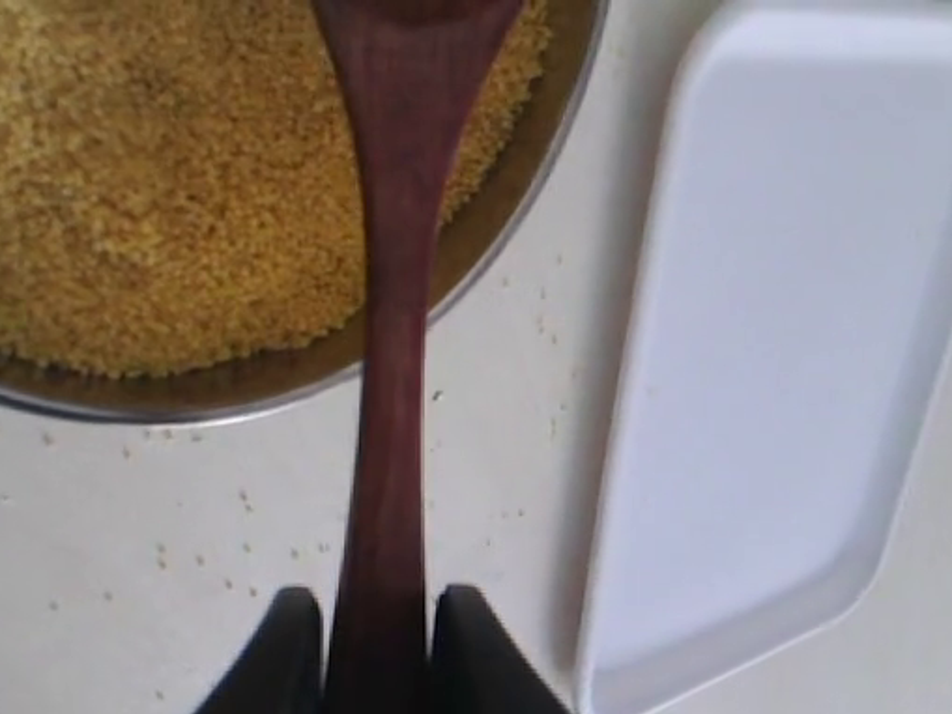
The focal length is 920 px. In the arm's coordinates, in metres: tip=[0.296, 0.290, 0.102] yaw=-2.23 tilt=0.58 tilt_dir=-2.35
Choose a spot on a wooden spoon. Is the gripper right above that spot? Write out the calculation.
Wooden spoon: pixel (412, 57)
Spot straight below the gripper: (104, 377)
Gap right in the picture ≈ 0.011 m
Gap up in the picture ≈ 0.072 m
Picture right, in the arm's axes = (cos(yaw), sin(yaw)) = (cos(-2.23), sin(-2.23)) = (-0.612, -0.790)
Picture up, in the arm's axes = (-sin(yaw), cos(yaw)) = (0.790, -0.612)
Move = gap right · picture right + gap up · picture up = 0.011 · (-0.612, -0.790) + 0.072 · (0.790, -0.612) = (0.050, -0.053) m
Goal = tip + move = (0.296, 0.290) + (0.050, -0.053) = (0.346, 0.237) m
Length of the move = √(0.050² + (-0.053)²) = 0.073 m
Lined up (within 0.02 m)? 0.073 ≥ 0.02, so no
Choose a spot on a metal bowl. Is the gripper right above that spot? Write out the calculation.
Metal bowl: pixel (266, 382)
Spot straight below the gripper: (104, 377)
Gap right in the picture ≈ 0.010 m
Gap up in the picture ≈ 0.019 m
Picture right, in the arm's axes = (cos(yaw), sin(yaw)) = (cos(-2.23), sin(-2.23)) = (-0.612, -0.790)
Picture up, in the arm's axes = (-sin(yaw), cos(yaw)) = (0.790, -0.612)
Move = gap right · picture right + gap up · picture up = 0.010 · (-0.612, -0.790) + 0.019 · (0.790, -0.612) = (0.009, -0.020) m
Goal = tip + move = (0.296, 0.290) + (0.009, -0.020) = (0.305, 0.270) m
Length of the move = √(0.009² + (-0.020)²) = 0.022 m
Lined up (within 0.02 m)? 0.022 ≥ 0.02, so no
